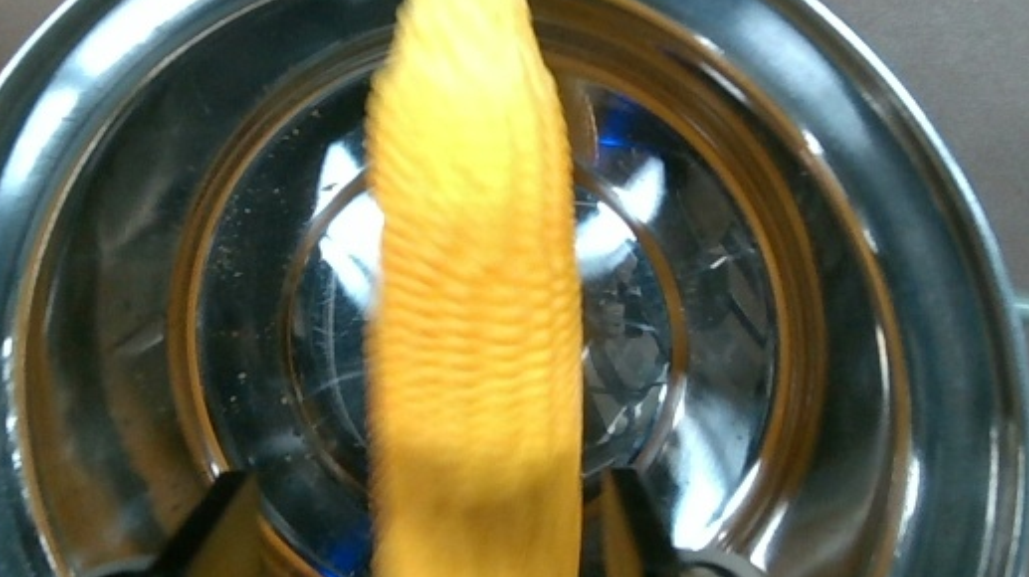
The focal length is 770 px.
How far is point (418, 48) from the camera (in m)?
0.169
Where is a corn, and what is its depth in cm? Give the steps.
Pixel: (472, 341)
Opposite edges: (381, 286), (578, 286)
Size in the image = 578 - 381 = 197 px
Physical size: about 4.4 cm
Depth = focal length * physical size / size in the image = 770 * 4.4 / 197 = 17.2 cm
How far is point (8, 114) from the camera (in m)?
0.176
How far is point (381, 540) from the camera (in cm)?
17.6
